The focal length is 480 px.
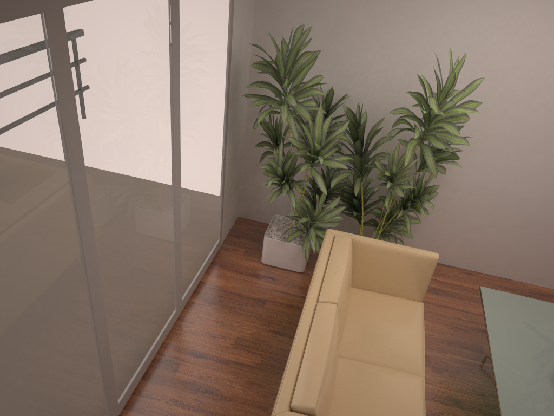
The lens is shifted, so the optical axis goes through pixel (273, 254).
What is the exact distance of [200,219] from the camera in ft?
12.5

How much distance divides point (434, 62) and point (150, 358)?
3185 millimetres

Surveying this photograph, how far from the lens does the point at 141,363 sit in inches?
129

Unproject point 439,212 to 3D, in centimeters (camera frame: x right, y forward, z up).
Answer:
(158, 456, 40)

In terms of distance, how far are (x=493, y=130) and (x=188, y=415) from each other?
3320 millimetres

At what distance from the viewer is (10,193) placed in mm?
1637

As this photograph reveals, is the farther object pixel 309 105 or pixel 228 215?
pixel 228 215

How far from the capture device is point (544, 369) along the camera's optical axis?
306 cm

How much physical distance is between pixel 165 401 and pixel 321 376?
128 centimetres

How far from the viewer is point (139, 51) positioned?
2.26 m

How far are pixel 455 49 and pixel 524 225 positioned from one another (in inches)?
68.5

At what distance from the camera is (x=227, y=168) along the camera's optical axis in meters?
4.28

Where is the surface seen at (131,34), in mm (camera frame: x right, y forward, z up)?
(-641, 2162, 995)

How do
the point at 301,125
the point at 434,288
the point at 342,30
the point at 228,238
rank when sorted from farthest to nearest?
1. the point at 228,238
2. the point at 434,288
3. the point at 301,125
4. the point at 342,30

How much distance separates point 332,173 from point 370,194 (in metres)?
0.49

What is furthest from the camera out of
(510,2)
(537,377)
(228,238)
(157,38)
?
(228,238)

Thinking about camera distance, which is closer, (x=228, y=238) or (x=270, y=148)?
(x=270, y=148)

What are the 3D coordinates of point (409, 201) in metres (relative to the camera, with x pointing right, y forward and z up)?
(1.10, 3.86, 0.43)

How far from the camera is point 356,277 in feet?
12.3

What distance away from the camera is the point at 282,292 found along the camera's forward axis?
424cm

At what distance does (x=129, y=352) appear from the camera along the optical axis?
302 centimetres

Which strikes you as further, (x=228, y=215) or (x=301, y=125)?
(x=228, y=215)

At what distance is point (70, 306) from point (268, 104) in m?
2.36
